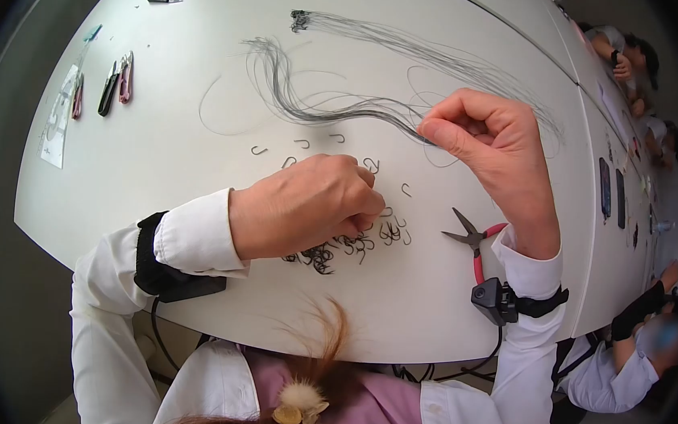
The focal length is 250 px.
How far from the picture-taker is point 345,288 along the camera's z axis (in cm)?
22.9

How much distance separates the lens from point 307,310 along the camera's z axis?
8.76 inches

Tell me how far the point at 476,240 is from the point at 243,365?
27.3 cm

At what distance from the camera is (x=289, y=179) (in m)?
0.155

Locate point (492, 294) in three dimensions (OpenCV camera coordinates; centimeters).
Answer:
(14.9, 7.9, 19.7)

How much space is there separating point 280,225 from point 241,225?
2.3cm

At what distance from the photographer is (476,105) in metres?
0.126

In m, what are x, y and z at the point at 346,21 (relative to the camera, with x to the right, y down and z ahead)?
(0.010, -0.242, 0.247)

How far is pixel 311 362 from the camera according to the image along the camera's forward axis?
19.7 cm

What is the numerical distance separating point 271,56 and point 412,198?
0.219m

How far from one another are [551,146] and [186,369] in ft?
1.855

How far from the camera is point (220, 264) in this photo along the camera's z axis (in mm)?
139

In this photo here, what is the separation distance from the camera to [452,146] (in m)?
0.141

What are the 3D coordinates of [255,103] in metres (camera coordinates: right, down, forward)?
(-0.084, -0.111, 0.227)

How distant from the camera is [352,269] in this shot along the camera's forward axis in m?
0.231

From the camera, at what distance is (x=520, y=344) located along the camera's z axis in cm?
20.5

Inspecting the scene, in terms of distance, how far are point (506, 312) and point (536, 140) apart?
0.169 meters
